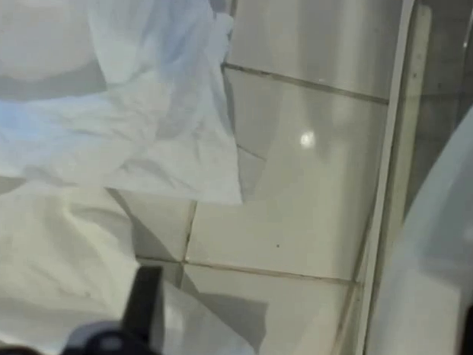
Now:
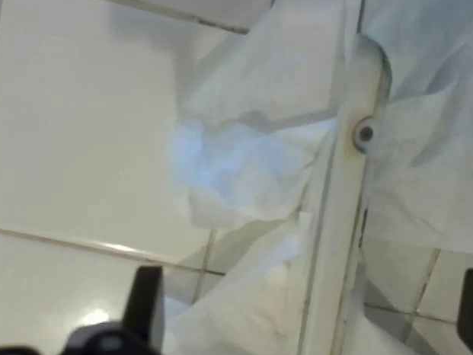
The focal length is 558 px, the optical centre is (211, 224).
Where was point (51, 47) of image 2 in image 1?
out of view
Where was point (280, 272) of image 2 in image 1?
[49, 230]
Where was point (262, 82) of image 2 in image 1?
[2, 55]
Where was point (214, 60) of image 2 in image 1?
out of view
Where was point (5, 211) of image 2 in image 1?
out of view
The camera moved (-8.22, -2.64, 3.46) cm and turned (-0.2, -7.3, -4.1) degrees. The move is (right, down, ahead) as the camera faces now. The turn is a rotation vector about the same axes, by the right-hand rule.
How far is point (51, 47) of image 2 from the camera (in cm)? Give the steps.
Match in image 1: out of view, so can't triangulate
Depth by eye ≈ 23.8 cm
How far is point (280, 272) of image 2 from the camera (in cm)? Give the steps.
Match in image 1: (49, 230)
Lens distortion: small
With the camera's turn undone = (49, 230) rotated by (0.2, 7.3, 4.1) degrees = (124, 219)
Disparity in x = 124 - 280 = -156 px
Pixels from centre = 124 - 211 = -87 px
Depth = (focal length · move right - pixels from centre · move ahead) / disparity = (558 · (-8.22) - (-87) · 3.46) / (-156) = (-4586.76 - (-301.02)) / (-156) = -4285.74 / (-156) = 27.5 cm
